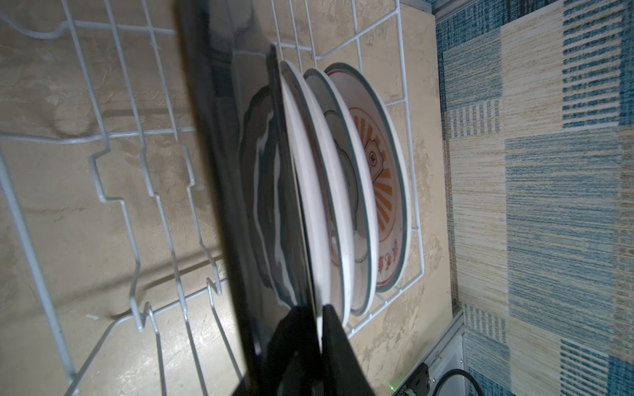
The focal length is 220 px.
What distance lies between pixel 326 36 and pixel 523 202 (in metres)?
0.52

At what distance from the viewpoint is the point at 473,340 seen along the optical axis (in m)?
0.63

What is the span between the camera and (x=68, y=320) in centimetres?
18.4

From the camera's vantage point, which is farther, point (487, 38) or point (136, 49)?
point (487, 38)

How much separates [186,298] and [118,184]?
4.84 inches

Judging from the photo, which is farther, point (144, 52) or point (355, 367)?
point (144, 52)

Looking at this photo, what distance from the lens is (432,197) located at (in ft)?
1.67

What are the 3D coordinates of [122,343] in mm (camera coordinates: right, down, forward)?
(-170, 131, 205)

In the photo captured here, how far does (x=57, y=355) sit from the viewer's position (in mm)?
182

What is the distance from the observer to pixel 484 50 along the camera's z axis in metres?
0.48

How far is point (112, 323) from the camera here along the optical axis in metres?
0.20

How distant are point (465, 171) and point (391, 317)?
38.1 centimetres

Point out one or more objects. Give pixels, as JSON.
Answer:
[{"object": "white wire dish rack", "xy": [402, 51]}, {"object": "black-backed square plate", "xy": [240, 206]}]

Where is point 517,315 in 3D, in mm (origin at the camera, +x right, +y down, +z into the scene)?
(505, 275, 529)

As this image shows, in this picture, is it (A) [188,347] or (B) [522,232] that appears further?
(B) [522,232]

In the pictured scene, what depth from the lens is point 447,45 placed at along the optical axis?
1.724 ft

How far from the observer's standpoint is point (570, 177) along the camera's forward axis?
0.42m

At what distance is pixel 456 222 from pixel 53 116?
749mm
